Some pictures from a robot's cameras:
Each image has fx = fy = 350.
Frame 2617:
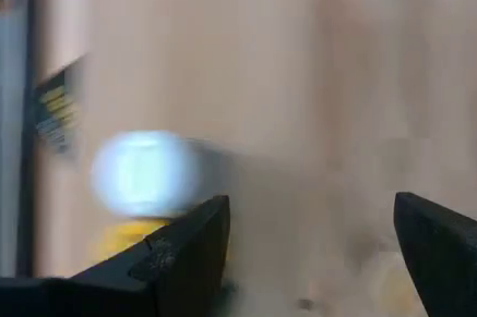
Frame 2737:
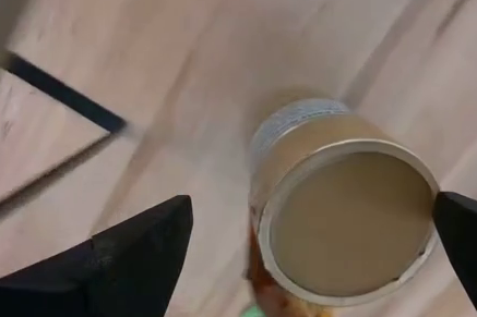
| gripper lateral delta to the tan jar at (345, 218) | Right: 1 centimeter |
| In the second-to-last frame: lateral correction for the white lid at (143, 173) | Left: 12 centimeters |
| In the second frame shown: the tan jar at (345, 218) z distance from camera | 11 centimeters |
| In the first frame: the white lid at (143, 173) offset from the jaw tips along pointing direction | 16 centimeters |
